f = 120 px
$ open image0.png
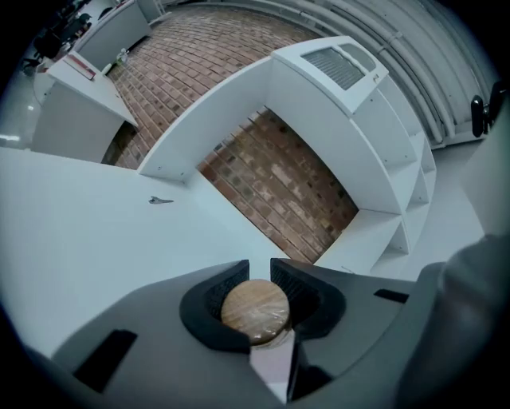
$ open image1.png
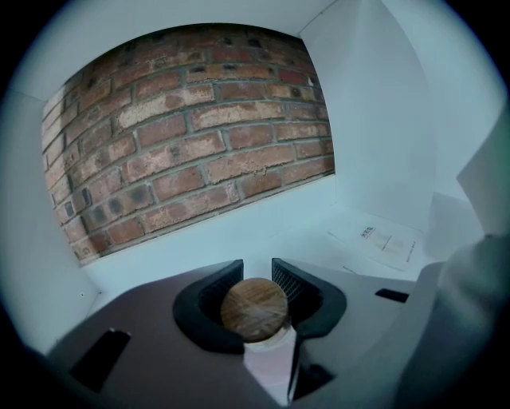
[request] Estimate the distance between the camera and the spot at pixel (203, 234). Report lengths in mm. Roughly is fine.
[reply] 197 mm
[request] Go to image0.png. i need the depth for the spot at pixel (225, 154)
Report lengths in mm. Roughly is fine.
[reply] 538 mm
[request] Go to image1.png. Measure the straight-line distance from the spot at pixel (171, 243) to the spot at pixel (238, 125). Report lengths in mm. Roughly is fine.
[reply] 278 mm
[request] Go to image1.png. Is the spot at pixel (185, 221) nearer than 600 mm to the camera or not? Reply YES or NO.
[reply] YES
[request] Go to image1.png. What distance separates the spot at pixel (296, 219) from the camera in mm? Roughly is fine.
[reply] 265 mm
